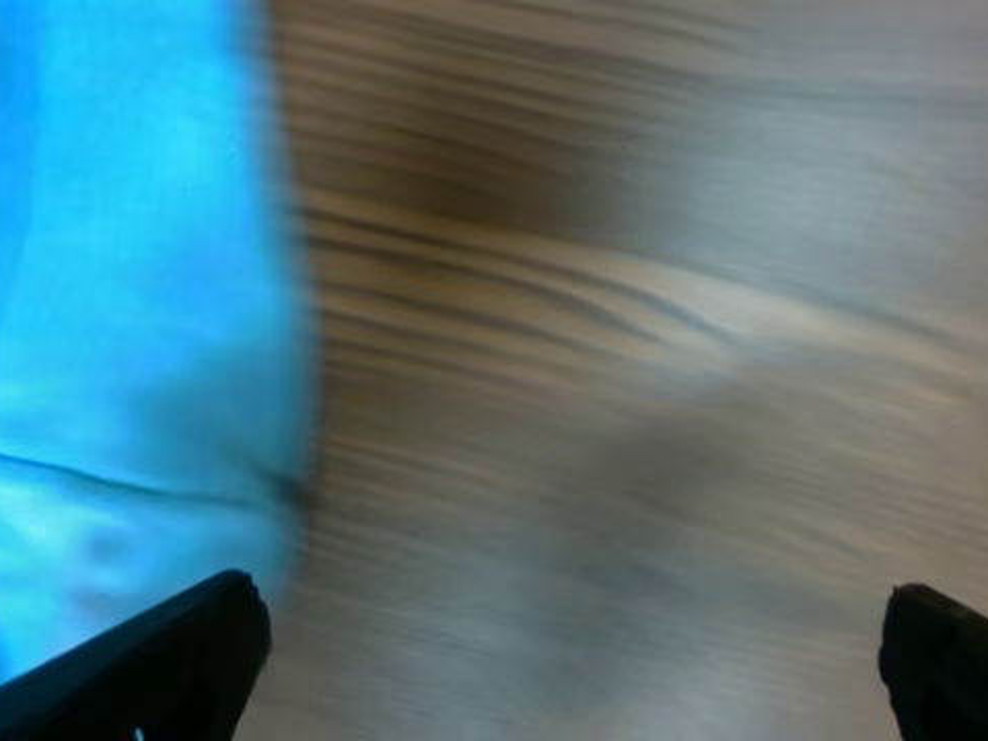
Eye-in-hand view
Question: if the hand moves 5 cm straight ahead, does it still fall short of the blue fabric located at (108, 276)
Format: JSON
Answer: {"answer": true}

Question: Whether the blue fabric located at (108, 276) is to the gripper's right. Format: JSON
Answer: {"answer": false}

